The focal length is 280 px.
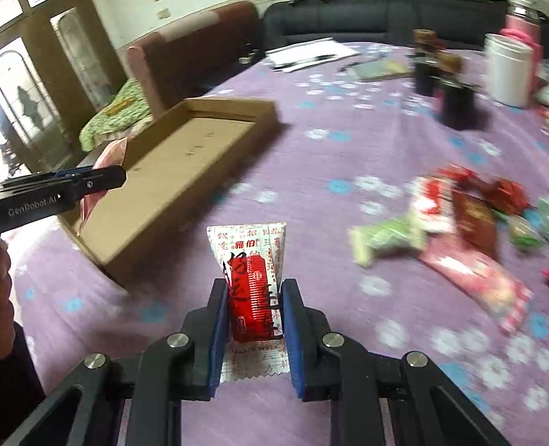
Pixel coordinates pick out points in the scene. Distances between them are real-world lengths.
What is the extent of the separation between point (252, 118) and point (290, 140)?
0.09 metres

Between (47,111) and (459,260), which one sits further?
(47,111)

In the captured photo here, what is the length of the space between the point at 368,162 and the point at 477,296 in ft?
0.59

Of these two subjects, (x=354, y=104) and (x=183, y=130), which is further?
(x=183, y=130)

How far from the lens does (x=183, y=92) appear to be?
135.0cm

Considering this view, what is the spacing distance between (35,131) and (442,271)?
3394 millimetres

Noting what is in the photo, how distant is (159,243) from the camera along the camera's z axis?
26.2 cm

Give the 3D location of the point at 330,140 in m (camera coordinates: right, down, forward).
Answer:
(0.069, -0.101, 0.325)

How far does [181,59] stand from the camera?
124.6cm

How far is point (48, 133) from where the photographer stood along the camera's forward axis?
7.096 ft

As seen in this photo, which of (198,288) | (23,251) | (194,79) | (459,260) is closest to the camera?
(459,260)

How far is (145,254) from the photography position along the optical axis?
249 mm

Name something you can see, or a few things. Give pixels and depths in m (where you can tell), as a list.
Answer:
- box (176, 164): 0.364 m
- purple flowered cloth (347, 164): 0.288 m
- white canister (509, 69)

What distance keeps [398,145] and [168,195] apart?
0.915ft

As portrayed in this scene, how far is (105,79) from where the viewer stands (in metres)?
2.55

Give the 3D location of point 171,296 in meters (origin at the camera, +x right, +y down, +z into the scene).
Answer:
(-0.087, 0.064, 0.221)

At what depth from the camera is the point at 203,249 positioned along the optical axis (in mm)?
251

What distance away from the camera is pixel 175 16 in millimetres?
1881
